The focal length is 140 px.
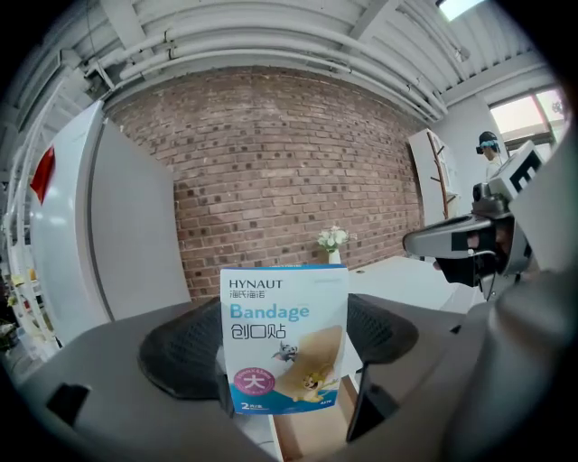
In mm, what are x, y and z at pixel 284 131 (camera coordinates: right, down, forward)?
(-21, -654, 777)

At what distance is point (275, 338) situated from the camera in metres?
0.070

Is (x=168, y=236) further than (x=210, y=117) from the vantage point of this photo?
No

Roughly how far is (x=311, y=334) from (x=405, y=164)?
176.9cm

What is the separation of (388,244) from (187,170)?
157.2 cm

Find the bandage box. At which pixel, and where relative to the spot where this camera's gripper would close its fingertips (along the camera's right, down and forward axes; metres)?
(284, 339), offset (-0.010, 0.014, -0.039)

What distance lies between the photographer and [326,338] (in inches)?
2.83

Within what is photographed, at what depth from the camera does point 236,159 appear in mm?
718

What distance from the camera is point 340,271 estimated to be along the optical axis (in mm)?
85

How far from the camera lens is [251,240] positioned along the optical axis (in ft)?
2.471

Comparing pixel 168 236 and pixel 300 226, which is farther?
pixel 300 226

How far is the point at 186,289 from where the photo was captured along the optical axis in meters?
0.595

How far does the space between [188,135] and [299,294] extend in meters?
1.055

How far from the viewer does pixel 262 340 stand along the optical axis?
0.069 meters

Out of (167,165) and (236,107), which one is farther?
(236,107)

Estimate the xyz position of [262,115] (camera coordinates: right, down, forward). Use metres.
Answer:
(-0.165, -0.766, 0.740)

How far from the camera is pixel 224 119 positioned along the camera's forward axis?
0.685m

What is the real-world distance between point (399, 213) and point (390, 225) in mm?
187
